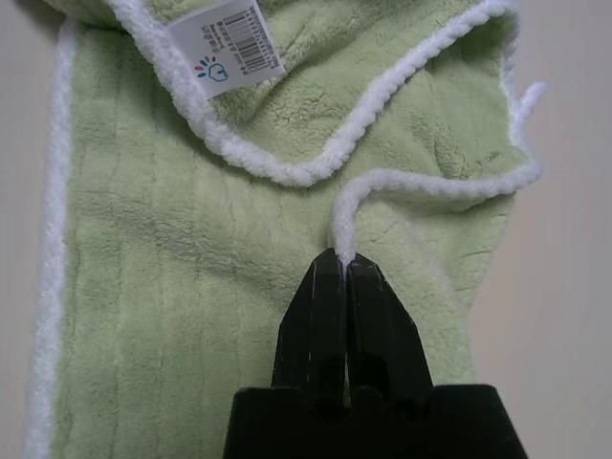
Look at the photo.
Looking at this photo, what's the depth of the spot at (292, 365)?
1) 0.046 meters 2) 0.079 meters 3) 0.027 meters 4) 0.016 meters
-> 2)
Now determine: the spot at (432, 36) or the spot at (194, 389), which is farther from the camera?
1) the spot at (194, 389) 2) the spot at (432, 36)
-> 2)
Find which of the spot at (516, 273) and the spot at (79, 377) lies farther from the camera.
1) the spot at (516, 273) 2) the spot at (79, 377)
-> 1)
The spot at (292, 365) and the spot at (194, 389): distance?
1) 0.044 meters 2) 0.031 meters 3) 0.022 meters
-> 1)
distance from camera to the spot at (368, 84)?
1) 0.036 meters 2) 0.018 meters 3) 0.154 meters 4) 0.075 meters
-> 3)
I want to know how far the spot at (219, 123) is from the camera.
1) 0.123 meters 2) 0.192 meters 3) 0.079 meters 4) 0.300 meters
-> 1)
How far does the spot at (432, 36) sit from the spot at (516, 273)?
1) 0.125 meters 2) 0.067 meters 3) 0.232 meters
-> 1)
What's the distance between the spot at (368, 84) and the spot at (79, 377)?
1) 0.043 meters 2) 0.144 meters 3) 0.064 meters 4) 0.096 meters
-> 2)
